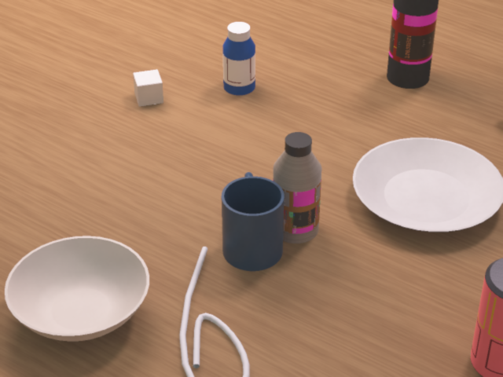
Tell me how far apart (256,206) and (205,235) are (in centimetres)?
7.2

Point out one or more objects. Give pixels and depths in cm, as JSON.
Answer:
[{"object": "bottle", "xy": [299, 188], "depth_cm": 122.0}, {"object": "plate", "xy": [428, 184], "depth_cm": 135.0}]

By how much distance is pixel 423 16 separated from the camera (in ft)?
4.766

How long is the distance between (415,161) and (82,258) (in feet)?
1.443

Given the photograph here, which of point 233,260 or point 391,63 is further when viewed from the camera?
point 391,63

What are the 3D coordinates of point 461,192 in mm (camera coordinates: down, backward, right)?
(5, -1338, 257)

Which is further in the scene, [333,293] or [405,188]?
[405,188]

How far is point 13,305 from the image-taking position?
114.6 centimetres

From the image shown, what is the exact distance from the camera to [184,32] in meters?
1.642

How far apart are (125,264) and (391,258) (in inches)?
11.91

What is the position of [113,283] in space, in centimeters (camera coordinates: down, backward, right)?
(10.5, -120.6, -15.2)

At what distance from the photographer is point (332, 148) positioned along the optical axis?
141.5 cm

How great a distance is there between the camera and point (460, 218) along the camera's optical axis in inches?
50.99

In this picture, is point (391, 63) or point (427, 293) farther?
point (391, 63)

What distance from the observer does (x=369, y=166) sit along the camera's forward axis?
1.355 m

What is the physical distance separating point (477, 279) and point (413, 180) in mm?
181

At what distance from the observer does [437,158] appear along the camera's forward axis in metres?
1.379

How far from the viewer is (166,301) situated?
1197 millimetres
